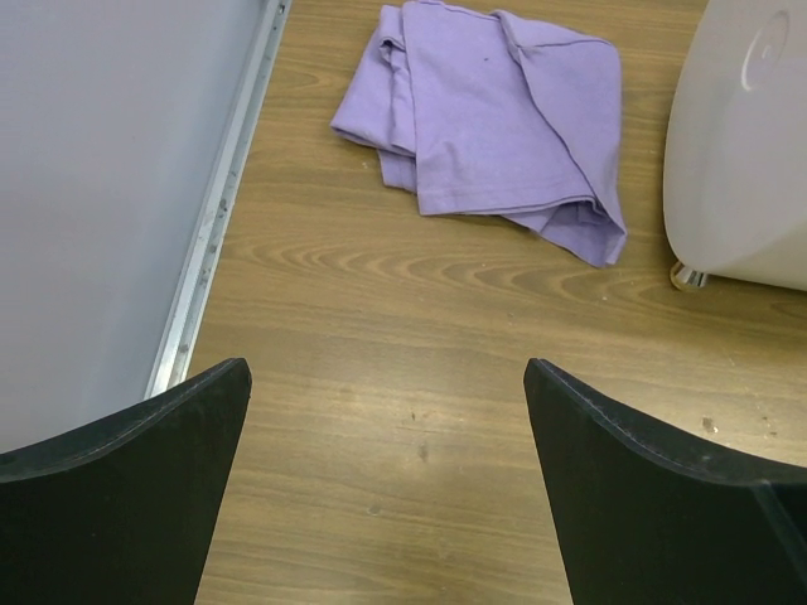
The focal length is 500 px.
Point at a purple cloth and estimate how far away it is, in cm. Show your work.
Pixel: (488, 114)
Endpoints: (354, 79), (617, 158)
Size in pixels = √((617 - 354)² + (158 - 79)²) = 275 px
Physical size ≈ 20.9 cm
Distance from the camera = focal length · physical size / size in pixels = 500 · 20.9 / 275 = 38.0 cm
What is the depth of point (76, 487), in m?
0.072
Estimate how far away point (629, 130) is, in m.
0.400
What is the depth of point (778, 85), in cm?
24.2
